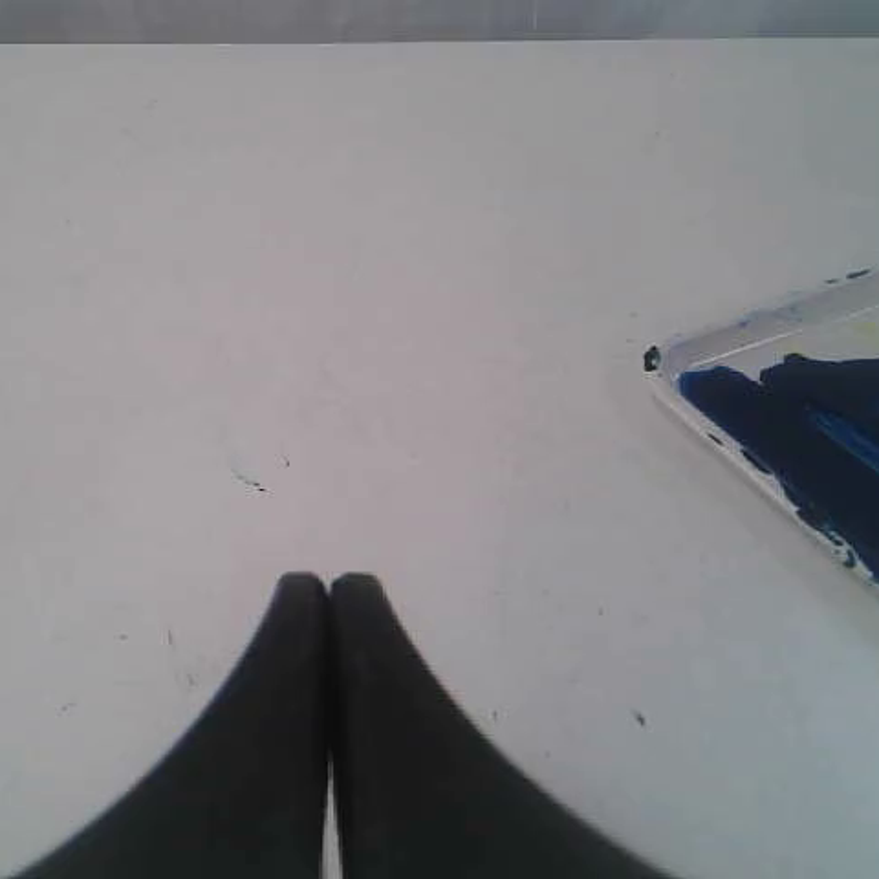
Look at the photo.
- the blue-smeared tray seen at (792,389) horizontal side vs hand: Right
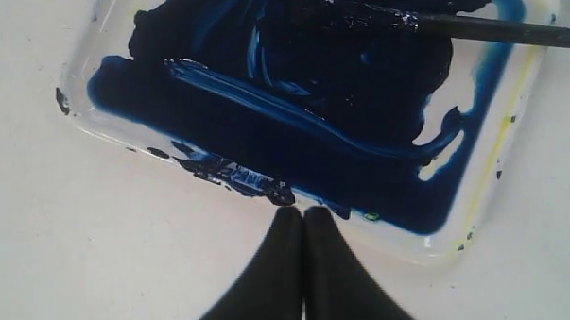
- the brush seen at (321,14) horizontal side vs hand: Right
